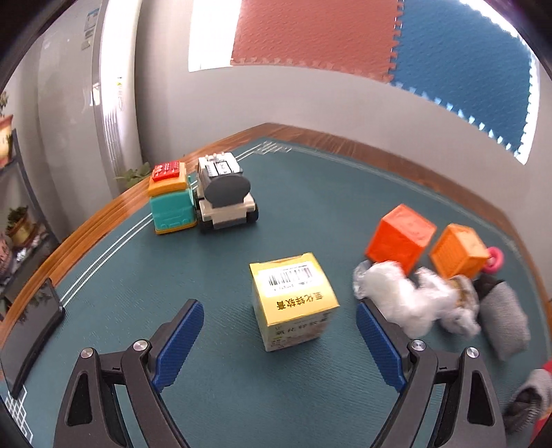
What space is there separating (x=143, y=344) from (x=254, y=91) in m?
0.828

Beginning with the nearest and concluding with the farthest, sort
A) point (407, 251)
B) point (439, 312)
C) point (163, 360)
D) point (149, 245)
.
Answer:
point (163, 360) → point (439, 312) → point (407, 251) → point (149, 245)

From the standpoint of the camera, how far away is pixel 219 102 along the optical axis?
0.712 m

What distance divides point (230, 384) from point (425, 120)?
77.7 cm

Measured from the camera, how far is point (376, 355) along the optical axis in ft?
0.263

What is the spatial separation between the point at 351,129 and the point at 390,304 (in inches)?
25.12

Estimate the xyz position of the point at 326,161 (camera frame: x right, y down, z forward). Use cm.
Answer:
(10.4, -17.5, 43.0)

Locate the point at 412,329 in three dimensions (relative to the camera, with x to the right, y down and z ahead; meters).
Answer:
(0.113, 0.074, 0.142)

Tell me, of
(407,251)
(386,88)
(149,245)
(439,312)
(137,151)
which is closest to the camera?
(439,312)

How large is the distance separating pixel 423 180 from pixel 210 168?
52.6 cm

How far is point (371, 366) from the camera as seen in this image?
0.137m

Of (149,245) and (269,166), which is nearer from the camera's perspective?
(149,245)

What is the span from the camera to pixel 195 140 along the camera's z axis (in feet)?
2.844

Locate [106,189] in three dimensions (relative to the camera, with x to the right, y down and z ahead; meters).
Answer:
(-0.791, -0.240, 0.718)

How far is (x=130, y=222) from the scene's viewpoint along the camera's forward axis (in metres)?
0.239

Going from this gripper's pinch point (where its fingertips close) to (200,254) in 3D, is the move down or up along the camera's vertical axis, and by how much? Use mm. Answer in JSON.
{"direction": "up", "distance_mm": 22}

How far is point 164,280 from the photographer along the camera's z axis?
182 mm

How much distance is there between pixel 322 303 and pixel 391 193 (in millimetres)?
325

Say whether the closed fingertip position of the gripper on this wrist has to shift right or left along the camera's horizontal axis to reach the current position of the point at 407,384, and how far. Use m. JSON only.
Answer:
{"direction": "right", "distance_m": 0.043}

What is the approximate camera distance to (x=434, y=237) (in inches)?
10.54

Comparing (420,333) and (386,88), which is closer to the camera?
(420,333)

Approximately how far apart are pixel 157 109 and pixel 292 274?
1187mm

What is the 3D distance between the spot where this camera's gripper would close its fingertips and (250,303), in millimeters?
54

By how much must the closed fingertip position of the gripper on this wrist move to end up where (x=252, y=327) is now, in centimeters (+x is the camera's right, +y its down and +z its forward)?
(-2.1, 3.4, 2.9)

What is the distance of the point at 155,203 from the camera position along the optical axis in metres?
0.200

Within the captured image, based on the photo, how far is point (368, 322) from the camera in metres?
0.092

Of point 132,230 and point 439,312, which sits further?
point 132,230
